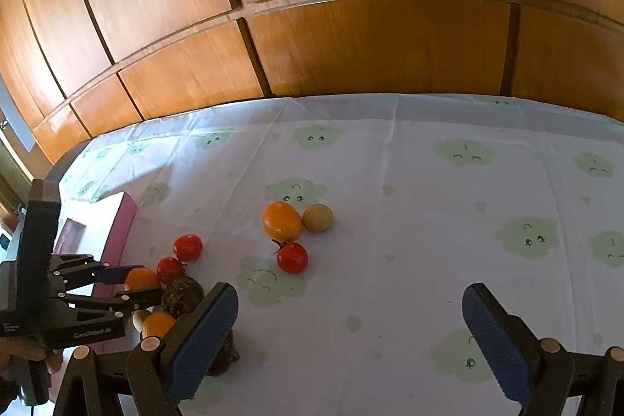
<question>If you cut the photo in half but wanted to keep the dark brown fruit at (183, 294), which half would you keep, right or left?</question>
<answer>left</answer>
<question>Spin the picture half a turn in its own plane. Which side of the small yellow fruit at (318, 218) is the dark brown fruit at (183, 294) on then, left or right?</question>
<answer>right</answer>
